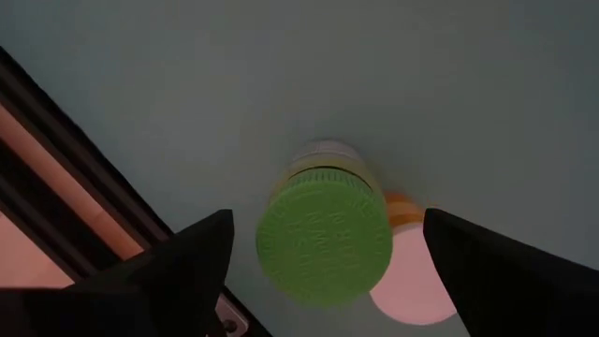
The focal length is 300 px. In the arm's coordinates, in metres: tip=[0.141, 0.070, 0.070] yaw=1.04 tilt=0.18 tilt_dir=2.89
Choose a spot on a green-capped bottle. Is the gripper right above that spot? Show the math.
Green-capped bottle: pixel (325, 235)
Where the gripper would land: (330, 224)
Offset right in the picture ≈ -0.002 m
Offset up in the picture ≈ 0.000 m
Picture right, in the arm's axes = (cos(yaw), sin(yaw)) = (cos(1.04), sin(1.04)) = (0.506, 0.862)
Picture up, in the arm's axes = (-sin(yaw), cos(yaw)) = (-0.862, 0.506)
Move = offset right × picture right + offset up × picture up = -0.002 × (0.506, 0.862) + 0.000 × (-0.862, 0.506) = (-0.001, -0.002) m
Goal = tip + move = (0.141, 0.070) + (-0.001, -0.002) = (0.140, 0.068) m
Distance to move = √((-0.001)² + (-0.002)²) = 0.002 m
Lined up (within 0.02 m)? 0.002 < 0.02, so yes
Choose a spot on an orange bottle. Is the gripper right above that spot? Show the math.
Orange bottle: pixel (407, 272)
Where the gripper would land: (330, 224)
Offset right in the picture ≈ 0.035 m
Offset up in the picture ≈ -0.030 m
Picture right, in the arm's axes = (cos(yaw), sin(yaw)) = (cos(1.04), sin(1.04)) = (0.506, 0.862)
Picture up, in the arm's axes = (-sin(yaw), cos(yaw)) = (-0.862, 0.506)
Move = offset right × picture right + offset up × picture up = 0.035 × (0.506, 0.862) + (-0.030) × (-0.862, 0.506) = (0.044, 0.015) m
Goal = tip + move = (0.141, 0.070) + (0.044, 0.015) = (0.185, 0.085) m
Distance to move = √(0.044² + 0.015²) = 0.046 m
Lined up (within 0.02 m)? 0.046 ≥ 0.02, so no
